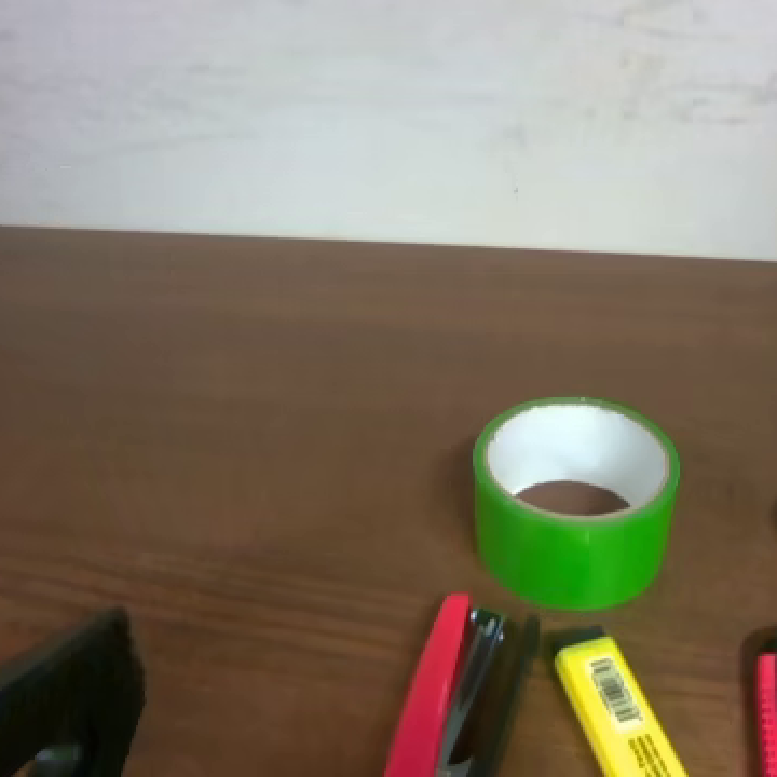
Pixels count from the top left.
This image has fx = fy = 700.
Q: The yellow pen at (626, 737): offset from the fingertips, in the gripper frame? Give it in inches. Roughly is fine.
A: The hand-frame displacement from the fingertips to the yellow pen at (626, 737) is 2 in to the right, 5 in down and 4 in forward.
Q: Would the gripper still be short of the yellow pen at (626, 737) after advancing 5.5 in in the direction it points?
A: no
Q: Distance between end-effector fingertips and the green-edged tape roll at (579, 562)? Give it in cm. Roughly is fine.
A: My estimate: 19 cm.
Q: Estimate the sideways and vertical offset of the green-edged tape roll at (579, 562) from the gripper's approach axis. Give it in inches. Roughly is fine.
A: Move 2 in to the right and 4 in down.
